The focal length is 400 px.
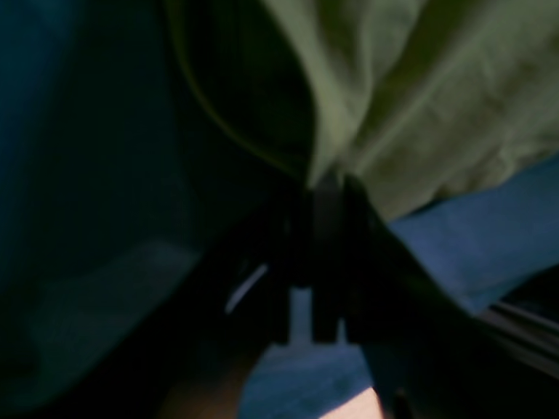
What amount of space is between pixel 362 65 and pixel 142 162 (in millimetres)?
71

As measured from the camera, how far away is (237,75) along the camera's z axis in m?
0.12

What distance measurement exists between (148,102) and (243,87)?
0.085ft

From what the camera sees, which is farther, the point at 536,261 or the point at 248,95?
the point at 536,261

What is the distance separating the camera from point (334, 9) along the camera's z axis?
0.394ft

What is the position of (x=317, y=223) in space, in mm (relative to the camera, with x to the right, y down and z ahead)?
(10, 3, 97)

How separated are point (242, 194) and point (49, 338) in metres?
0.07

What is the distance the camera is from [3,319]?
105mm

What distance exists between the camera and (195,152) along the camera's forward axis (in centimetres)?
11.9

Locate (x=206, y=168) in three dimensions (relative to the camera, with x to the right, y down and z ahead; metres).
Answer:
(-0.021, -0.012, 0.121)

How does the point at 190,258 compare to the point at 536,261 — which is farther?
the point at 536,261

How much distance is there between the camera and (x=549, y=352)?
250mm

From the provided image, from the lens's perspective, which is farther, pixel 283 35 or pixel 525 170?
pixel 525 170

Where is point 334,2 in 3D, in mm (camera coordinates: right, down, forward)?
(17, -61, 120)

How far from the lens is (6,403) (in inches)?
4.24

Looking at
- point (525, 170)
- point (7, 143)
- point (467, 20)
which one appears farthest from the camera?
point (525, 170)

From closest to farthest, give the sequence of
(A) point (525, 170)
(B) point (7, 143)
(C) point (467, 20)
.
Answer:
1. (B) point (7, 143)
2. (C) point (467, 20)
3. (A) point (525, 170)

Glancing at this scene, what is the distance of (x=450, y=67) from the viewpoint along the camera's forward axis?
0.14 meters

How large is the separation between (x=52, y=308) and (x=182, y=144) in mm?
56

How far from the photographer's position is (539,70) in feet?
0.51

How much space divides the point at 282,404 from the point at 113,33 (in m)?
0.13

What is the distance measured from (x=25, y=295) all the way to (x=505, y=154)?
17.8 centimetres

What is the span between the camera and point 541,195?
0.598 feet
